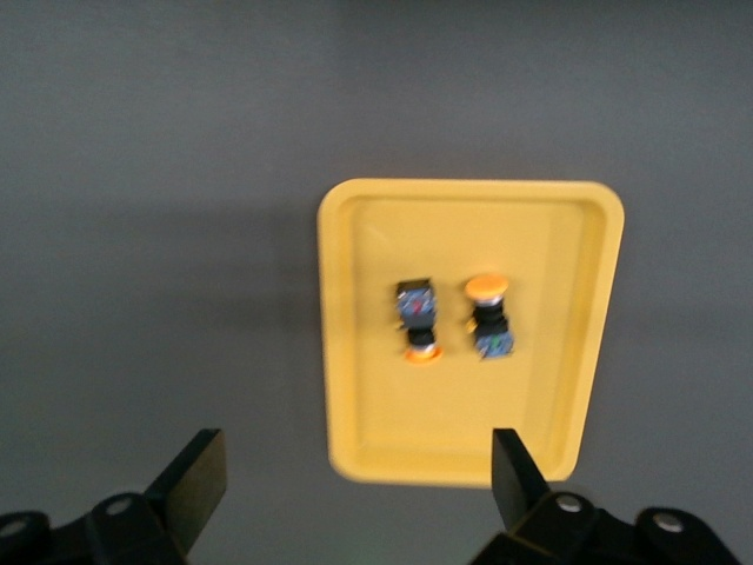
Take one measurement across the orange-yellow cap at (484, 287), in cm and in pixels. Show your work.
Actual size ≈ 3.9 cm
Edges: (465, 287), (507, 287)
Apparent size = 507 − 465 = 42 px
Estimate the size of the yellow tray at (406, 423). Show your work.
Actual size ≈ 27.0 cm
Edges: (323, 330), (600, 335)
Apparent size = √((600 − 323)² + (335 − 330)²) = 277 px
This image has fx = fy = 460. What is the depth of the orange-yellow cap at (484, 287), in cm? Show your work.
Distance from the camera = focal length × actual size / apparent size = 460 × 3.9 / 42 = 42.7 cm
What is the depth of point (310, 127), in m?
0.409
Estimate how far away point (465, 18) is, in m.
0.372
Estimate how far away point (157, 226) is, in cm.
45.1
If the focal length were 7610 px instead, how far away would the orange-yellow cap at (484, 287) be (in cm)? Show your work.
Distance from the camera = focal length × actual size / apparent size = 7610 × 3.9 / 42 = 706.6 cm
